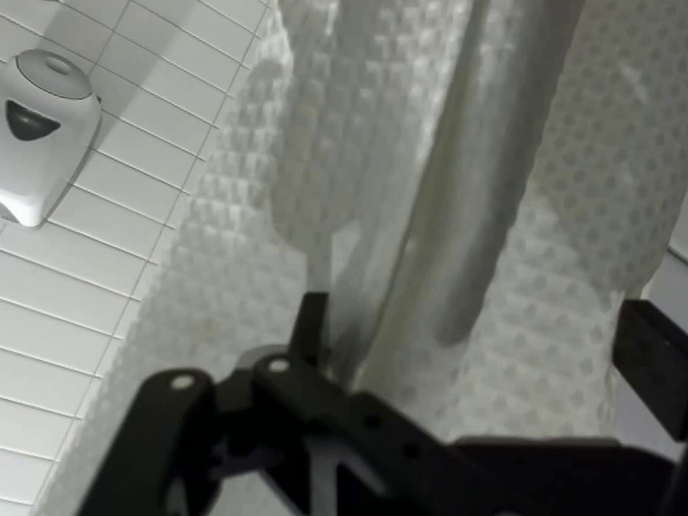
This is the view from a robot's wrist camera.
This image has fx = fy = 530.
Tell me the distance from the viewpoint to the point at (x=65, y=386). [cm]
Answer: The camera sees the point at (x=65, y=386) at a depth of 98.2 cm.
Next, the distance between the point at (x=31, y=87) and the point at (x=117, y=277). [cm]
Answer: The distance separating the point at (x=31, y=87) and the point at (x=117, y=277) is roughly 35.1 cm.
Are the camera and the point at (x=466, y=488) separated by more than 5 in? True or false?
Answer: False
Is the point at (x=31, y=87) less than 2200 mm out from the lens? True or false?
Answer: True
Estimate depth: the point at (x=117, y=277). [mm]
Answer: Seen from the camera, the point at (x=117, y=277) lies at a depth of 1017 mm.
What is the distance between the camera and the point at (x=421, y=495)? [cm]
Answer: The z-distance from the camera to the point at (x=421, y=495) is 7.2 cm.
